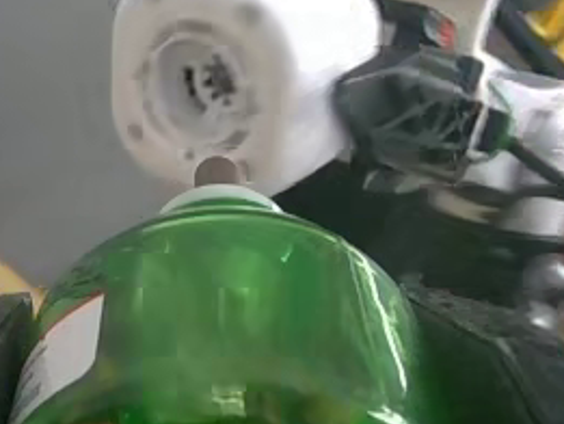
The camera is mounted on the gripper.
Can you measure pixel (135,392) to the heater located at (245,57)? Give it in cm. -> 13.1 cm
Which is closer to the camera if you compare the heater located at (245,57) and pixel (135,392)? -> pixel (135,392)
How far from the camera would you say pixel (485,314) is? Give it in cm. -> 8.8 cm
